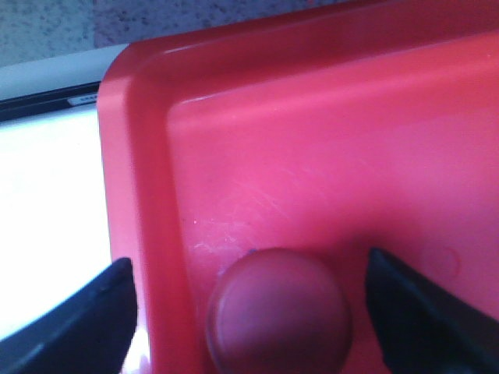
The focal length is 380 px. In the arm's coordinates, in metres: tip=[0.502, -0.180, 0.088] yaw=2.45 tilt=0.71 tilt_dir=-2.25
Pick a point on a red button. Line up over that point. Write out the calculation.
Red button: pixel (278, 312)
Where the gripper would land: (257, 283)
Offset right in the picture ≈ 0.006 m
Offset up in the picture ≈ -0.008 m
Picture right, in the arm's axes = (cos(yaw), sin(yaw)) = (cos(2.45), sin(2.45)) = (-0.770, 0.638)
Picture up, in the arm's axes = (-sin(yaw), cos(yaw)) = (-0.638, -0.770)
Move = offset right · picture right + offset up · picture up = 0.006 · (-0.770, 0.638) + (-0.008) · (-0.638, -0.770) = (0.000, 0.010) m
Target = tip + move = (0.502, -0.180) + (0.000, 0.010) = (0.502, -0.170) m
Length of the move = √(0.000² + 0.010²) = 0.010 m
Lined up before moving (within 0.02 m)? 0.010 < 0.02, so yes
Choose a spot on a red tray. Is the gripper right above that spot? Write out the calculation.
Red tray: pixel (327, 149)
Where the gripper would land: (257, 283)
Offset right in the picture ≈ 0.036 m
Offset up in the picture ≈ 0.068 m
Picture right, in the arm's axes = (cos(yaw), sin(yaw)) = (cos(2.45), sin(2.45)) = (-0.770, 0.638)
Picture up, in the arm's axes = (-sin(yaw), cos(yaw)) = (-0.638, -0.770)
Move = offset right · picture right + offset up · picture up = 0.036 · (-0.770, 0.638) + 0.068 · (-0.638, -0.770) = (-0.071, -0.029) m
Target = tip + move = (0.502, -0.180) + (-0.071, -0.029) = (0.431, -0.209) m
Length of the move = √((-0.071)² + (-0.029)²) = 0.077 m
Lined up (within 0.02 m)? 0.077 ≥ 0.02, so no
